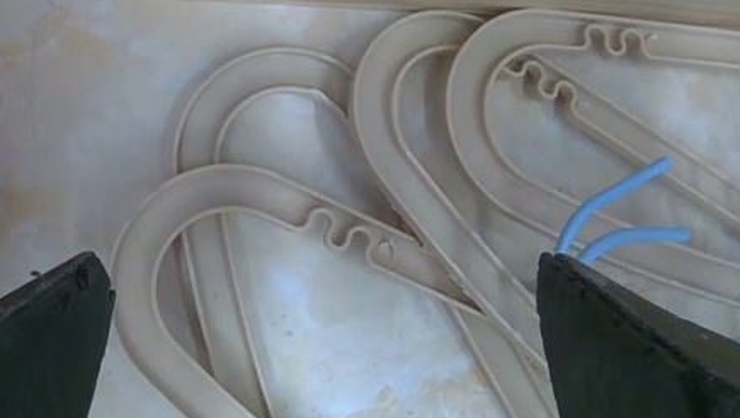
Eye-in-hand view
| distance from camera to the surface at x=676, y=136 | 299 mm. |
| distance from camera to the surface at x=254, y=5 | 252 mm. |
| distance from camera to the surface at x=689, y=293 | 300 mm. |
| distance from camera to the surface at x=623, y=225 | 290 mm. |
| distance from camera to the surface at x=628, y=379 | 108 mm. |
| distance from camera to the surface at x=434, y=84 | 269 mm. |
